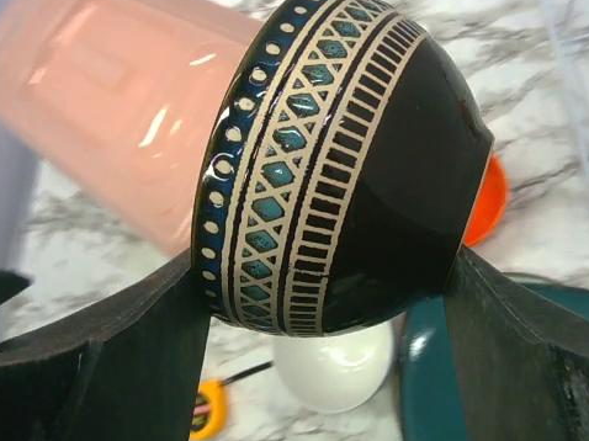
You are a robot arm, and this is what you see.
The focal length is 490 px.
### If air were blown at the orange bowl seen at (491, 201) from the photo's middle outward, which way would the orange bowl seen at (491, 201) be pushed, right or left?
right

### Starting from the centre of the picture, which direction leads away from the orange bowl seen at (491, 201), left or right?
left

